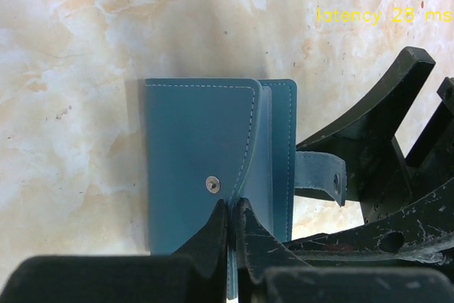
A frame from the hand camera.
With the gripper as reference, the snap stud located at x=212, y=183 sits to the left.
